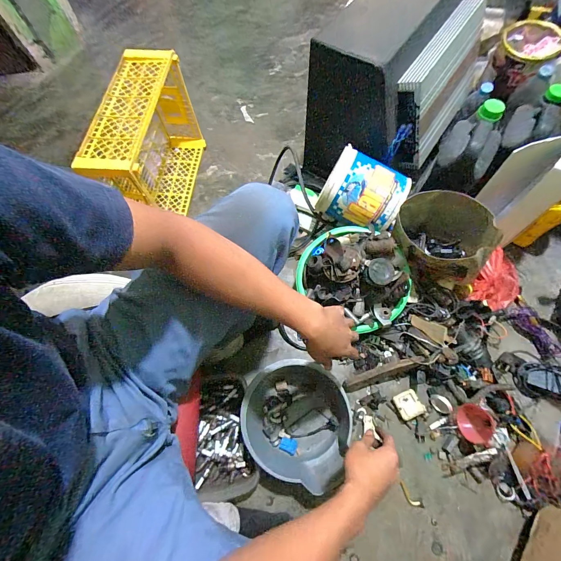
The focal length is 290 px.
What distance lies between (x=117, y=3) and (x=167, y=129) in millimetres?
802

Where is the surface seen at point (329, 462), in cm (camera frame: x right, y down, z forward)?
(10.9, 40.6, 64.0)

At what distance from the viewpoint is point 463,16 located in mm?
718

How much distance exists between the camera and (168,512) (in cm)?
38.9

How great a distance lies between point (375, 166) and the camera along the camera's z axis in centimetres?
71.4

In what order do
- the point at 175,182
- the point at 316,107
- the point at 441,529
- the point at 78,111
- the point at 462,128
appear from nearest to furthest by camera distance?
the point at 441,529 → the point at 462,128 → the point at 316,107 → the point at 175,182 → the point at 78,111

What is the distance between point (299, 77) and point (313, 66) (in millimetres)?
577

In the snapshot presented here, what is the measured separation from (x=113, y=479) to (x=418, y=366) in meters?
0.64

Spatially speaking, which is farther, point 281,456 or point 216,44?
point 216,44

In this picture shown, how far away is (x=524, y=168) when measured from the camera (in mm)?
632

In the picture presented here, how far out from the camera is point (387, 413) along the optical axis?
70.4 cm

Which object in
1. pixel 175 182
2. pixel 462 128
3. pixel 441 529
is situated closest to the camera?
pixel 441 529

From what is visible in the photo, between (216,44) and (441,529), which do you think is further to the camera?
(216,44)

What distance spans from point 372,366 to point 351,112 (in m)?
0.67

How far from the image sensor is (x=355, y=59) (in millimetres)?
648

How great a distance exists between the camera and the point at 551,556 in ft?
1.68

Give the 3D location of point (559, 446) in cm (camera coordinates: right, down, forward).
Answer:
(63.0, 37.6, 64.9)

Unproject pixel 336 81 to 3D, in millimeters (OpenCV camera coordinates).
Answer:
(138, -491, 709)

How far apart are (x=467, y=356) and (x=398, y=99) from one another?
64.3 cm

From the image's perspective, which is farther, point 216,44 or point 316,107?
point 216,44

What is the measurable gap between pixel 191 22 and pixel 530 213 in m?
1.54

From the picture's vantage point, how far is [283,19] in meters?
1.26

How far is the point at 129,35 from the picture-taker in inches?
51.97
